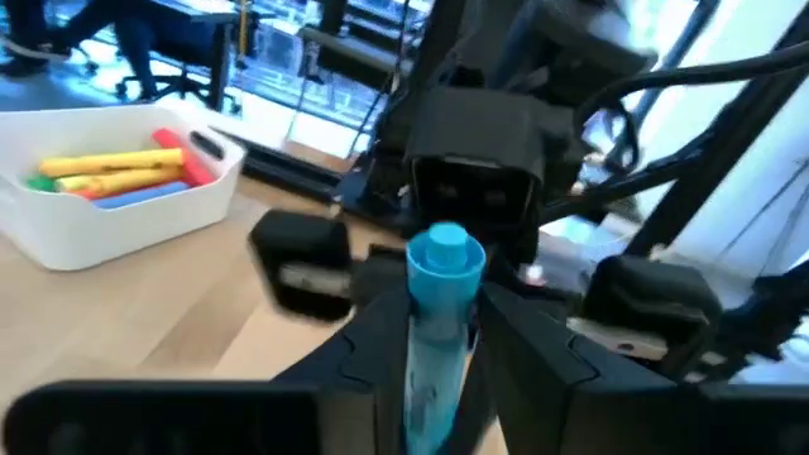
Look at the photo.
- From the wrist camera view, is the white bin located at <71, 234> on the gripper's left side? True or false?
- true
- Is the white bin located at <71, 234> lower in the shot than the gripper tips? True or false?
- False.
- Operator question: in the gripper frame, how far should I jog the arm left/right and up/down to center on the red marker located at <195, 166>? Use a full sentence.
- The in-plane displacement from the gripper axis to the red marker located at <195, 166> amounts to 254 mm to the left and 33 mm down.
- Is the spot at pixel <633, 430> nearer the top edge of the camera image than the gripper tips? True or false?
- False.
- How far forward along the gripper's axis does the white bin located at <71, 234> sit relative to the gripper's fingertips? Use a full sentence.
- Measured along the approach axis, the fingertips are short of the white bin located at <71, 234> by 200 mm.
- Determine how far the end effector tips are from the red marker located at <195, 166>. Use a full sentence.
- The distance from the fingertips to the red marker located at <195, 166> is 445 mm.
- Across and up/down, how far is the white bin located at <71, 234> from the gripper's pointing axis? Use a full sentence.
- In the end effector's frame, pointing the fingers straight at the white bin located at <71, 234> calls for a shift of 274 mm to the left and 55 mm down.
